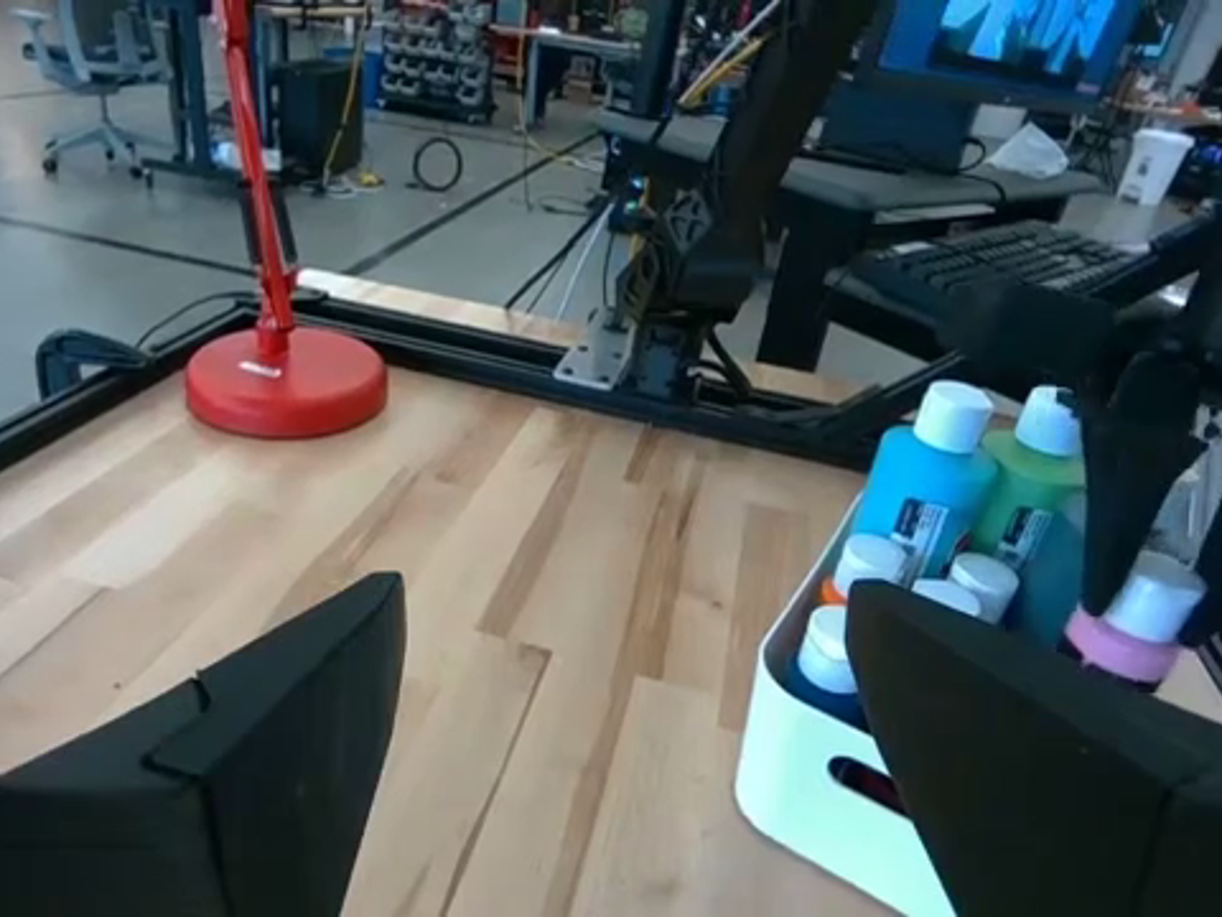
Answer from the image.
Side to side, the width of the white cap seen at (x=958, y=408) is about 2.6cm.
